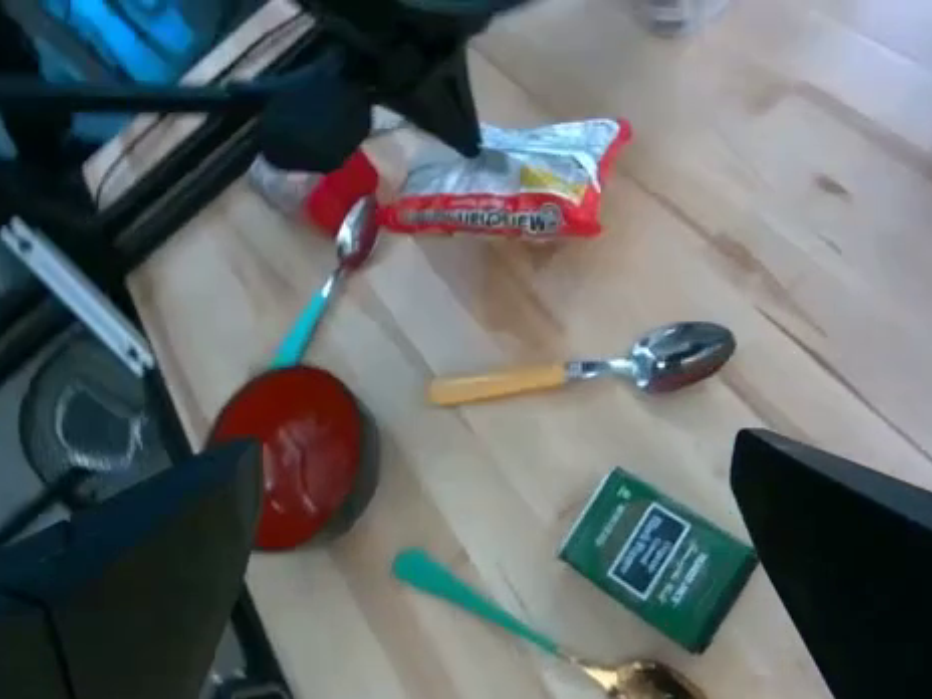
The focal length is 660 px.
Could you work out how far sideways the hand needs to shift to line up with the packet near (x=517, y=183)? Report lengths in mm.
Just about 28 mm right.
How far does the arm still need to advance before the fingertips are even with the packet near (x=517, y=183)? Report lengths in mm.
Approx. 305 mm.
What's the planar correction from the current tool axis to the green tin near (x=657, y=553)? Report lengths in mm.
The gripper should go 90 mm right and 147 mm down.
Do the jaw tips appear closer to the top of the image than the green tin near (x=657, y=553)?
Yes.
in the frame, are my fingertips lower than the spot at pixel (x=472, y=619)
No.
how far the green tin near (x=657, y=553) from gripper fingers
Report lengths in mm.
Roughly 243 mm.
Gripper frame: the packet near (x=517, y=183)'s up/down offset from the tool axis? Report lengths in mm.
Target offset 15 mm up.
